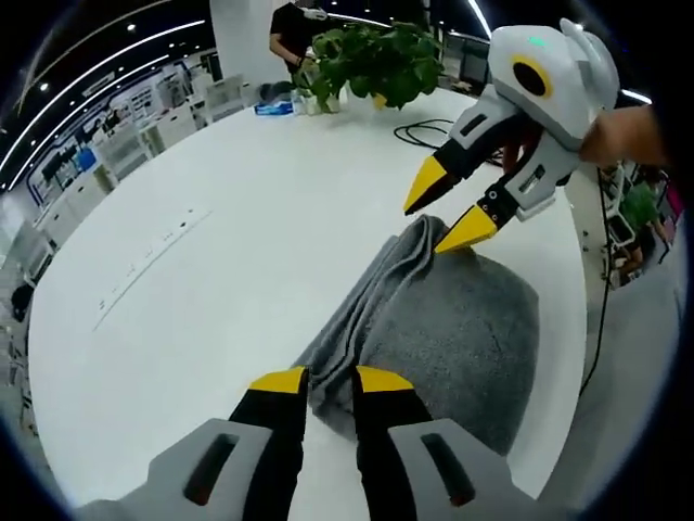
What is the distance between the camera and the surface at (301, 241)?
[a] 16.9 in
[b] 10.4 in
[b] 10.4 in
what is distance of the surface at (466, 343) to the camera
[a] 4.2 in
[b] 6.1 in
[b] 6.1 in
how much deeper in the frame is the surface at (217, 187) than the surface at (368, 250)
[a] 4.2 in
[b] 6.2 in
[a] 4.2 in
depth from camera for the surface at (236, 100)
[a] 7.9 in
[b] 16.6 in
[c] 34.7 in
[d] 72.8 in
[d] 72.8 in
